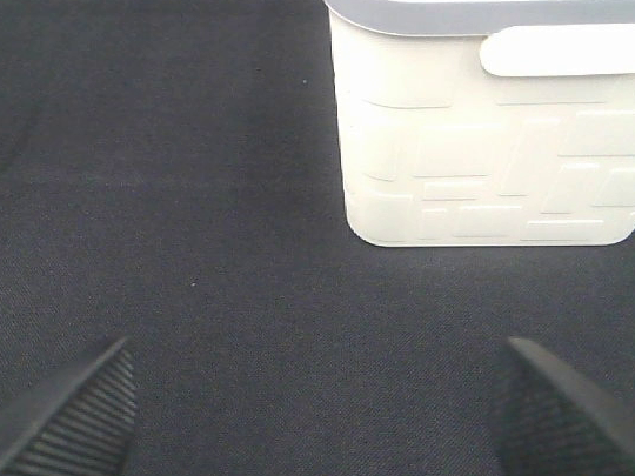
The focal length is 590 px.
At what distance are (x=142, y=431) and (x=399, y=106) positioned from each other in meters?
0.245

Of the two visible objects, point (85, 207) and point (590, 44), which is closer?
point (590, 44)

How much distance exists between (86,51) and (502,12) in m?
0.478

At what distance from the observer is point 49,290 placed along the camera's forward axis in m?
0.425

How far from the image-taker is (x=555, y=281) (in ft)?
1.384

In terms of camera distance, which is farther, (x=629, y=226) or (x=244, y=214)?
(x=244, y=214)

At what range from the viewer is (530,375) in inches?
4.24

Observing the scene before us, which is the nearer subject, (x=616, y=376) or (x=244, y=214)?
(x=616, y=376)

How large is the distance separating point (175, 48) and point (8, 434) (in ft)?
1.898

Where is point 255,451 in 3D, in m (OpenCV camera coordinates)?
(-0.037, 0.127, 0.352)

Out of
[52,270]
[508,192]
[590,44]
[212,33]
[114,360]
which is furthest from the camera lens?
[212,33]

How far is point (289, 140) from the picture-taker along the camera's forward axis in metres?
0.519

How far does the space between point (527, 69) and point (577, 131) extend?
0.069 metres

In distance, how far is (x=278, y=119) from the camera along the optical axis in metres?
0.537

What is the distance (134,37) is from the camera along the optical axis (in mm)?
623

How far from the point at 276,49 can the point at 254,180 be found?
0.608 feet

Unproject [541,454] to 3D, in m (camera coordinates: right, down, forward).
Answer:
(0.039, 0.037, 0.104)

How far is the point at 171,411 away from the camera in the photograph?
36.8 centimetres

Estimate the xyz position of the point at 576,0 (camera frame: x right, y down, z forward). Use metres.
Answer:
(0.115, -0.106, 0.264)

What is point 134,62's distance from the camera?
59.5 centimetres

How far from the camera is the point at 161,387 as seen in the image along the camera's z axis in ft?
1.240

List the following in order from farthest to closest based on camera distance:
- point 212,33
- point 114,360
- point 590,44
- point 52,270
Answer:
1. point 212,33
2. point 52,270
3. point 590,44
4. point 114,360

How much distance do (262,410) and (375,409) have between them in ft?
0.229
